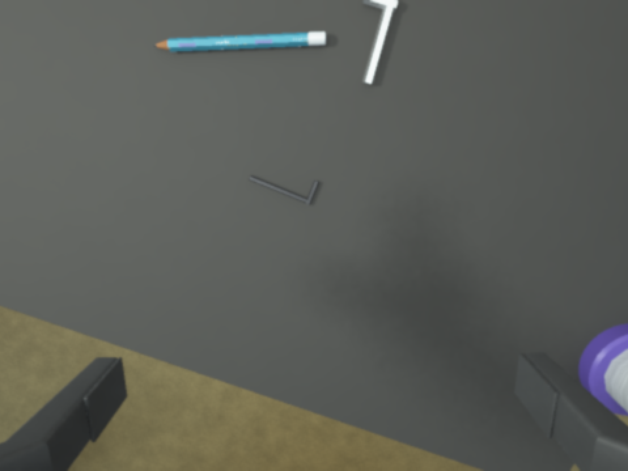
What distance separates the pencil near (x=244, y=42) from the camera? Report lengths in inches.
13.5
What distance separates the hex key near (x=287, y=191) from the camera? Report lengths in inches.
14.8
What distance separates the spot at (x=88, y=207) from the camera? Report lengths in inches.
15.4
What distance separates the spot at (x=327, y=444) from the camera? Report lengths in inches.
56.6
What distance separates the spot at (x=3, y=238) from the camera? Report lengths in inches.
15.9
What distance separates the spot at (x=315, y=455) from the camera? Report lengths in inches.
57.1
